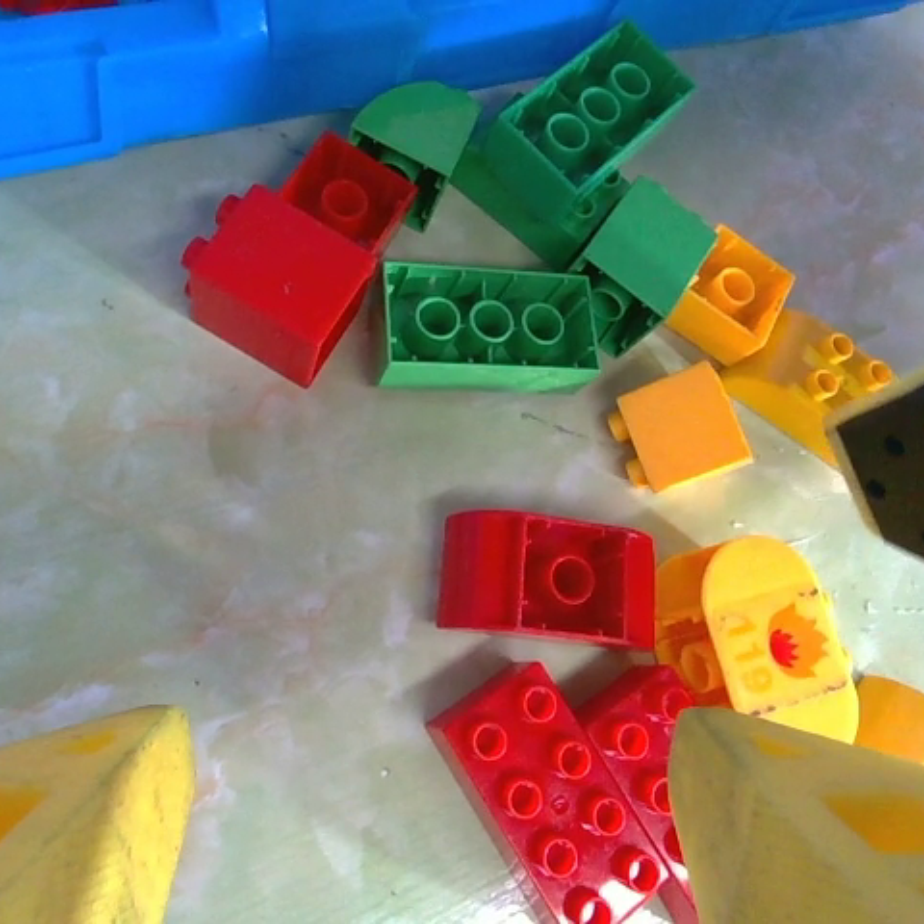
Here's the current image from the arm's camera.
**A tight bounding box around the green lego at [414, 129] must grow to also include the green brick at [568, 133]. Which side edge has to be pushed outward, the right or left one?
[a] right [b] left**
[a] right

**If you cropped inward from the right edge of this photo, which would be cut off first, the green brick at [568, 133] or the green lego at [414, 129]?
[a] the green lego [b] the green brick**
[b] the green brick

